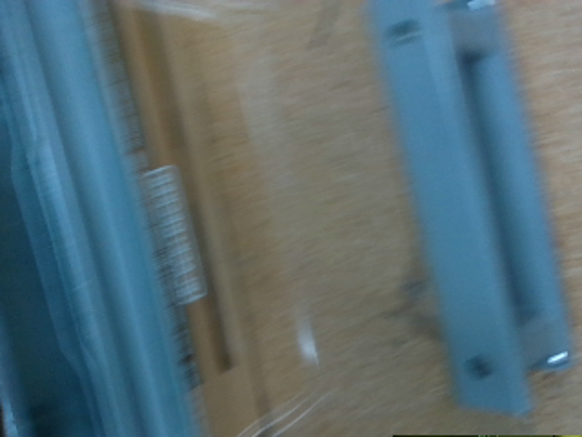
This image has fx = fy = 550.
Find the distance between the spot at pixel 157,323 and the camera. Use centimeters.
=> Around 25.6 cm.
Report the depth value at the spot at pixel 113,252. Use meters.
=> Around 0.258 m.
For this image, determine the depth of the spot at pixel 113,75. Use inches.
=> Around 10.2 in.
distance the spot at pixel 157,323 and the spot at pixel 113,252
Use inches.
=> Around 1.5 in.
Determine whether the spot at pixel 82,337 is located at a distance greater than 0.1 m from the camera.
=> Yes.
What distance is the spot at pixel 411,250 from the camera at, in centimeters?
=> Around 24.5 cm.
